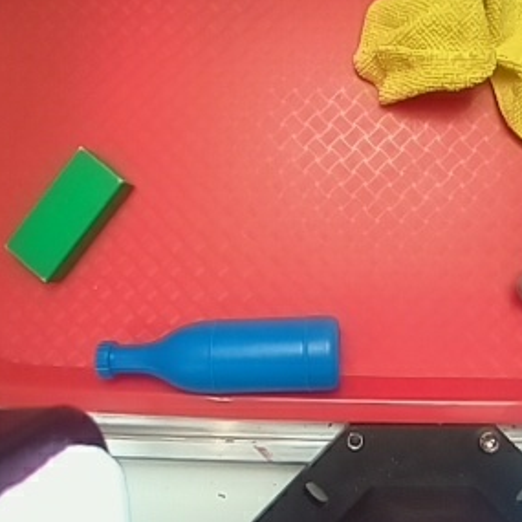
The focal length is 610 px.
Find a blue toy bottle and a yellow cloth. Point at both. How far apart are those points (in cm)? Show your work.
Blue toy bottle: pixel (226, 356), depth: about 26.9 cm
Yellow cloth: pixel (488, 33), depth: about 26.9 cm
Offset in the image plane: about 18.6 cm
Depth offset = 26.9 - 26.9 = 0.0 cm
Distance = sqrt(offset in the image plane^2 + depth offset^2) = sqrt(18.6^2 + 0.0^2) = 18.6 cm
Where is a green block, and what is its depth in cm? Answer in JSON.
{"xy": [68, 213], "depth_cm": 29.3}
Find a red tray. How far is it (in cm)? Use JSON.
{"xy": [215, 33], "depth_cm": 31.4}
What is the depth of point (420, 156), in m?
0.30
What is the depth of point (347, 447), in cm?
26.8
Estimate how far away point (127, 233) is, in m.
0.31
